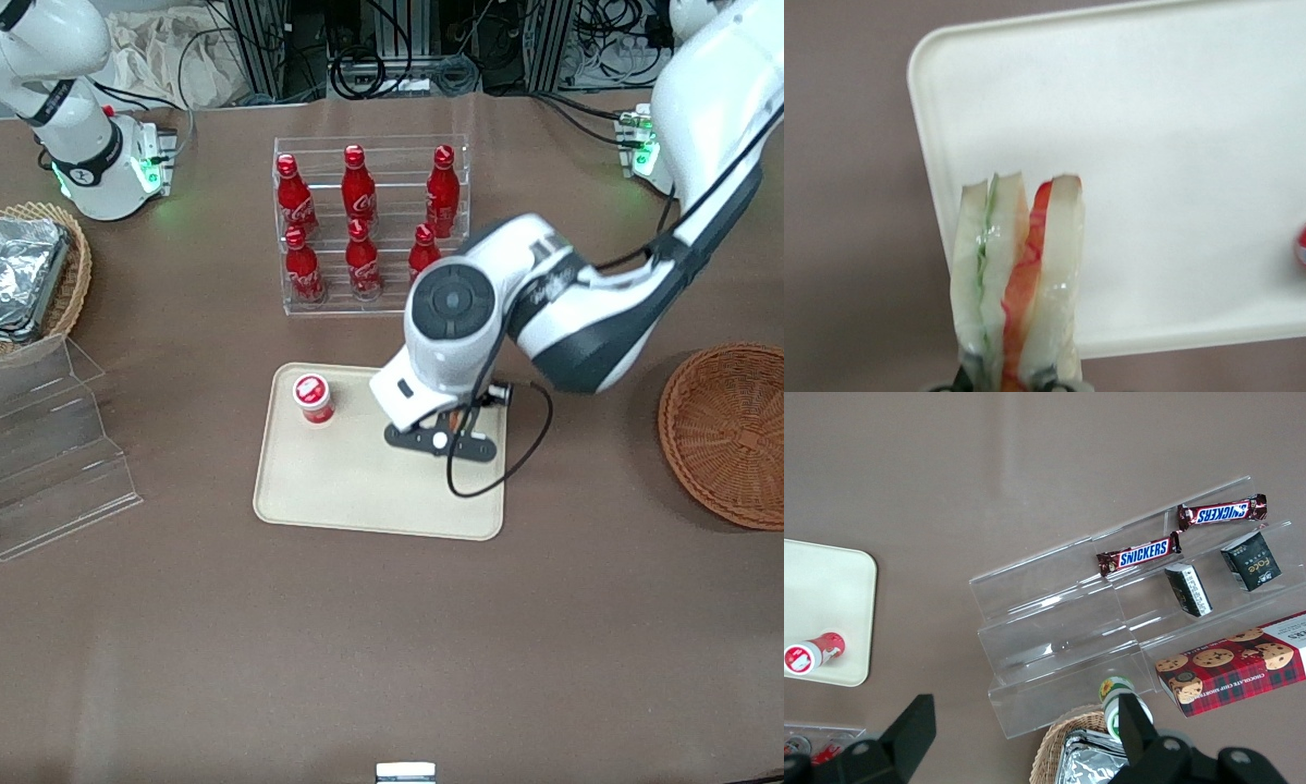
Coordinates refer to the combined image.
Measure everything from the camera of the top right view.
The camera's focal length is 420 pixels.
3D dist the point at (1270,343) to the point at (1228,119) (cm) = 19.8
the point at (1270,343)/the point at (1228,119) farther from lens = point at (1270,343)
estimated depth of the point at (795,341) (cm) = 37.4
